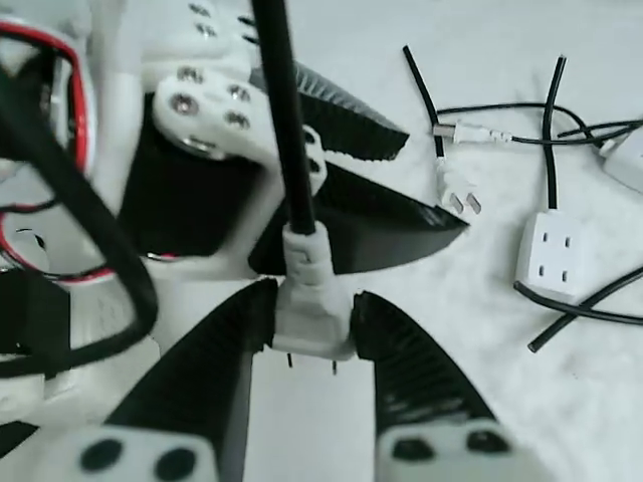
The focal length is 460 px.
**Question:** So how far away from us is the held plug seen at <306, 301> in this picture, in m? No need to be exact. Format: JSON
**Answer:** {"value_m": 0.13}

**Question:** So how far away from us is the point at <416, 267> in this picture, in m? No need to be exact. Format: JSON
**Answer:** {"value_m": 0.29}

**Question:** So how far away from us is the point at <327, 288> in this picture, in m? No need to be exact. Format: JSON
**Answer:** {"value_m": 0.12}

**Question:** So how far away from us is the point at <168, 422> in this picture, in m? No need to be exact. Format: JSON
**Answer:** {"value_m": 0.08}

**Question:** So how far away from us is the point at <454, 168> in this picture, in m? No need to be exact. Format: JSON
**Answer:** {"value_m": 0.32}

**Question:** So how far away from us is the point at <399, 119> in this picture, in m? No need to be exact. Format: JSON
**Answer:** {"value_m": 0.36}

